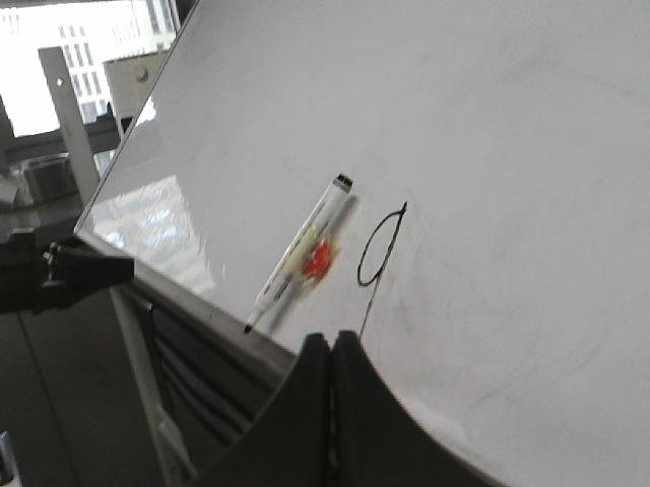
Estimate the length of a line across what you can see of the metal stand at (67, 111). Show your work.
True size ≈ 25.4 cm
Endpoints: (49, 48), (92, 193)
Apparent size = √((92 − 49)² + (193 − 48)²) = 151 px
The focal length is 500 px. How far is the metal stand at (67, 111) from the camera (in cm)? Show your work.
Distance from the camera = focal length × true size / apparent size = 500 × 25.4 / 151 = 84.1 cm
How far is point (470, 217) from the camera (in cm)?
30.8
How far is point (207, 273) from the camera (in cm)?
51.0
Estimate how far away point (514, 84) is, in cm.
33.2
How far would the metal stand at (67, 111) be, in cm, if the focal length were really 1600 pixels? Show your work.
Distance from the camera = focal length × true size / apparent size = 1600 × 25.4 / 151 = 269.1 cm
